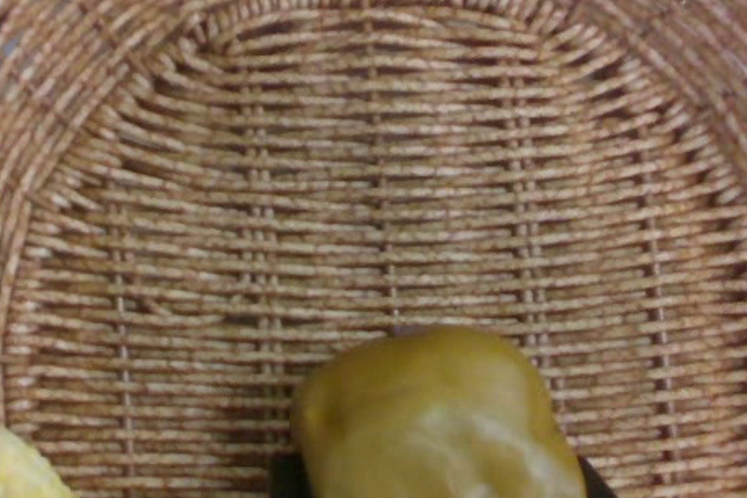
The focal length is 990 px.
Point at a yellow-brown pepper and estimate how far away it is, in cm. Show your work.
Pixel: (445, 490)
Endpoints: (313, 492), (585, 492)
Span in the image = 585 - 313 = 272 px
Physical span ≈ 4.3 cm
Distance = focal length × physical span / span in the image = 990 × 4.3 / 272 = 15.7 cm
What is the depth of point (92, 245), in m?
0.227
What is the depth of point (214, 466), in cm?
22.2
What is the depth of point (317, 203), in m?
0.227
